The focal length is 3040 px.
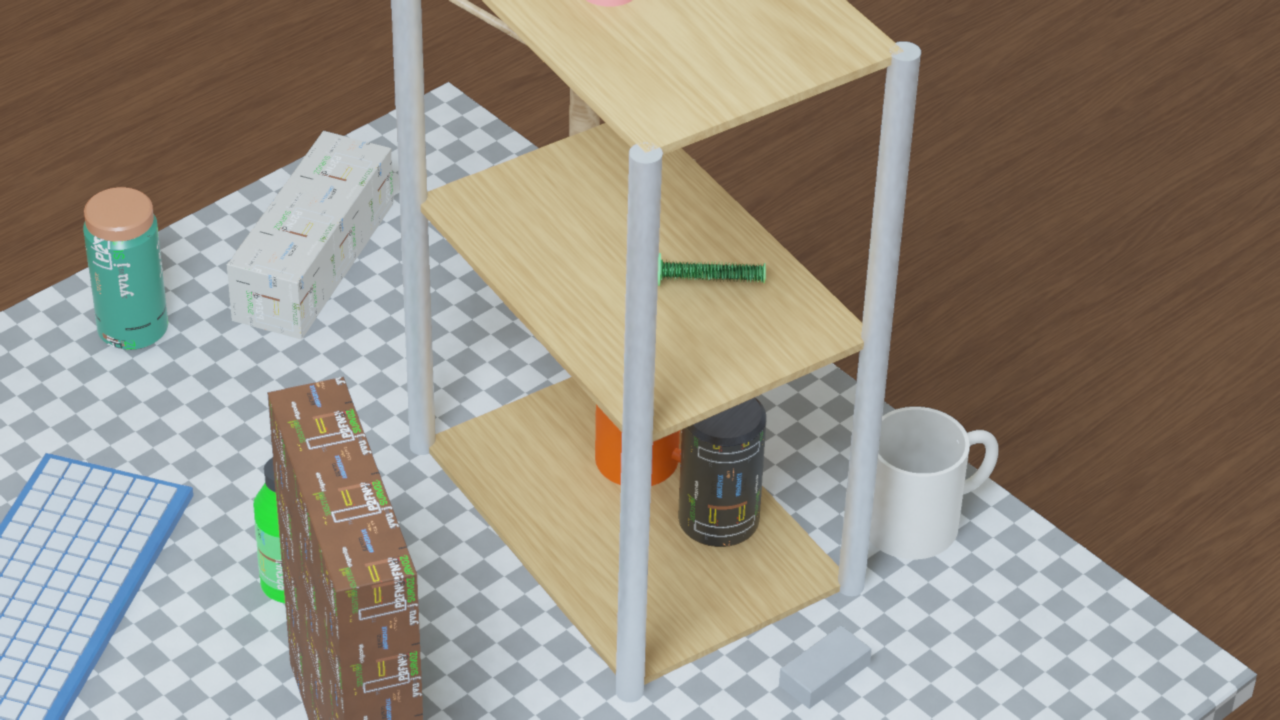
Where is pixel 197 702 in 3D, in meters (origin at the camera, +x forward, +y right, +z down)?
(2.317, -0.338, 0.261)

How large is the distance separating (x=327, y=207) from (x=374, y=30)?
1376 mm

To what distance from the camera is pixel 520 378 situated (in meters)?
2.590

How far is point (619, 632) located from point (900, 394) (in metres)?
1.270

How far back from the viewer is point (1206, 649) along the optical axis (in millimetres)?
2380

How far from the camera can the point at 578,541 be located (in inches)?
96.07

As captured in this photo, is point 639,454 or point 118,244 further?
point 118,244

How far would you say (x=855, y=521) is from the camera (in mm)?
2356

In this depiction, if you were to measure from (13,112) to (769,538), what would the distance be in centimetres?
172.3

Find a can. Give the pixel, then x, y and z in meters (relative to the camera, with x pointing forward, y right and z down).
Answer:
(723, 475), at (2.379, 0.065, 0.090)

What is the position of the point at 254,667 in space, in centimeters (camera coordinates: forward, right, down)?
(234.4, -29.8, 23.7)

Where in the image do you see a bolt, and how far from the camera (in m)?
(711, 271), 2.264 m

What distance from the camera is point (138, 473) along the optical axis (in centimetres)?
249.6

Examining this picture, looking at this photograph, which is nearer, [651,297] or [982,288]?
[651,297]

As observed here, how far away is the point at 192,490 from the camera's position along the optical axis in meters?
2.471

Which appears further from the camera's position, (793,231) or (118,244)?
(793,231)

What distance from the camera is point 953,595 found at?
2.416m

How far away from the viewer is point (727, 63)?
2.046 meters

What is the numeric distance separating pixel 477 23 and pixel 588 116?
144.4 cm
